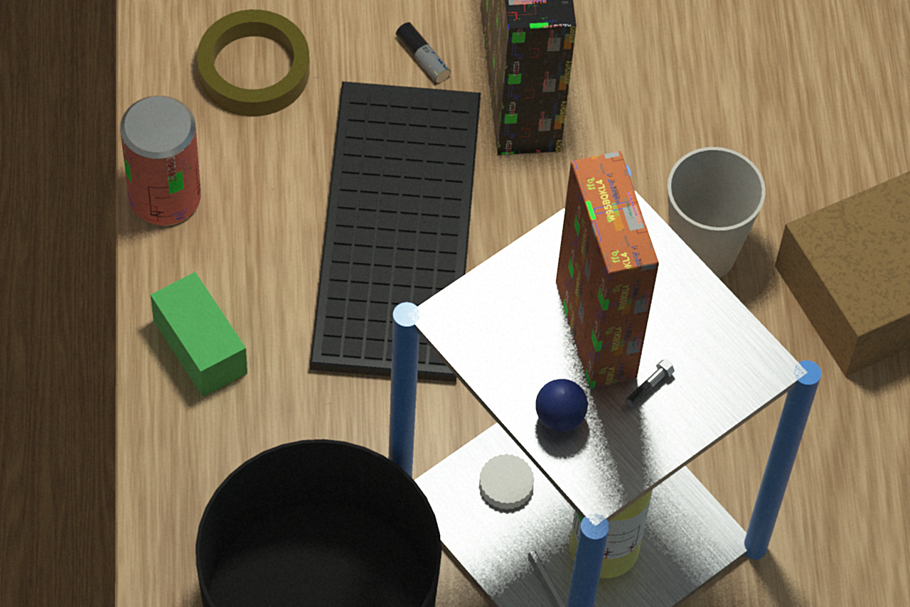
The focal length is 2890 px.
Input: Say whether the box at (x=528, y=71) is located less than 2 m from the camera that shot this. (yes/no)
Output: No
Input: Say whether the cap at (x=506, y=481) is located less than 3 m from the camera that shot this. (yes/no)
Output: Yes
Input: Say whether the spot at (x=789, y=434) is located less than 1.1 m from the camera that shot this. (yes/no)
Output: No
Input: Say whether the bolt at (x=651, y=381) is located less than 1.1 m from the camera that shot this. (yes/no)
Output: No
